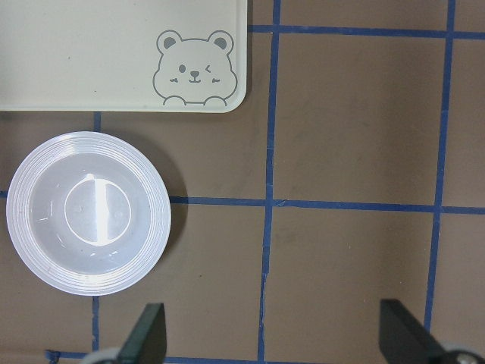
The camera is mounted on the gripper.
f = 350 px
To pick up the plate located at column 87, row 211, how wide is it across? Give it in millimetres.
222 millimetres
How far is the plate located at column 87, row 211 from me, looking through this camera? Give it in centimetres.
49.8 centimetres
